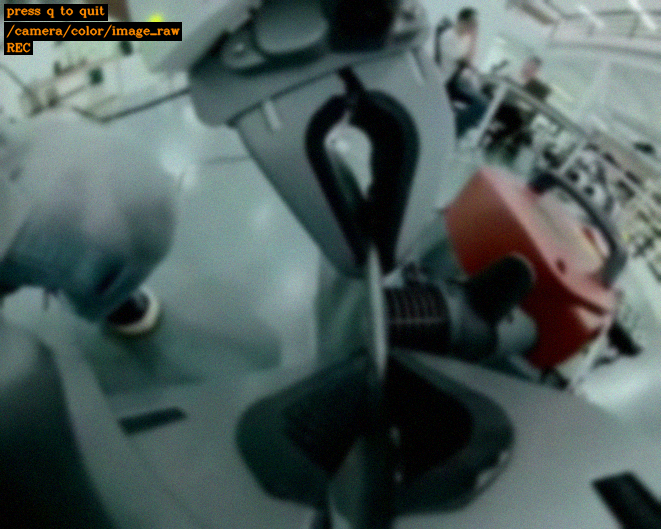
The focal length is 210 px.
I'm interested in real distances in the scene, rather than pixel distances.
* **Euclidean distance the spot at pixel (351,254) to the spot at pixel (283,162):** 6.4 centimetres.
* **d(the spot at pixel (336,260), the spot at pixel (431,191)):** 6.9 centimetres.
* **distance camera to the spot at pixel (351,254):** 12.6 centimetres.
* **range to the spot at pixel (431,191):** 10.9 centimetres.
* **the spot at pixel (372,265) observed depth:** 12.7 centimetres.
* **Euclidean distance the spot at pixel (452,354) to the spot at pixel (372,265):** 8.3 centimetres.
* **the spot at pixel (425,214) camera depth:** 11.5 centimetres.
